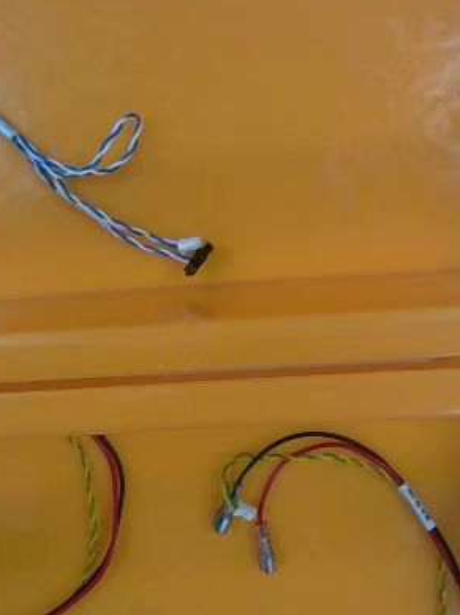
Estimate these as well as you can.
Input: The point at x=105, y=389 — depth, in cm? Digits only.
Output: 18.5
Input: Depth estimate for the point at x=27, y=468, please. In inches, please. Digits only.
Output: 9.9
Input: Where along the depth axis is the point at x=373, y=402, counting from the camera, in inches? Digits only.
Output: 7.4
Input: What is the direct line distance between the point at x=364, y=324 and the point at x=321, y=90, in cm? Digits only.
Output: 9.8
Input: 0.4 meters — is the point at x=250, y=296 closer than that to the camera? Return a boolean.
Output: true
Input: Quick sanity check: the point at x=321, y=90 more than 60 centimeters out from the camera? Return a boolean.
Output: false
